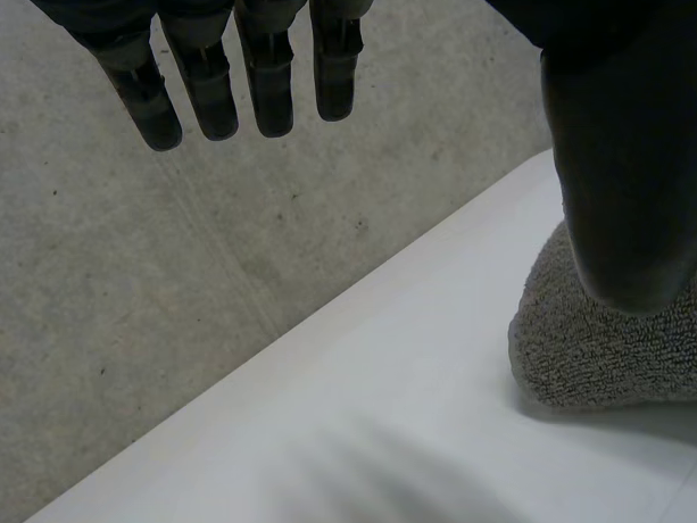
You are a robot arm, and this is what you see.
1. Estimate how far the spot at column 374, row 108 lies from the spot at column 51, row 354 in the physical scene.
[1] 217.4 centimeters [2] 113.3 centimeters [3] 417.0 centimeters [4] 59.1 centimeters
4
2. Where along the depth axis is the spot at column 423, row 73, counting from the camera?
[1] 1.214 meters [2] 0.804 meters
2
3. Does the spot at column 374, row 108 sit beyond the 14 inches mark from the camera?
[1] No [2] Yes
2
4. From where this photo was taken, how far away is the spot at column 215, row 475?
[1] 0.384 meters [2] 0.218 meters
1
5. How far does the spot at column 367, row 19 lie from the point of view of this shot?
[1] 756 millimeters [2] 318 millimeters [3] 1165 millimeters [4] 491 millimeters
1
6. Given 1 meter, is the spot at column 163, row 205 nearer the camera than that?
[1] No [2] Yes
2
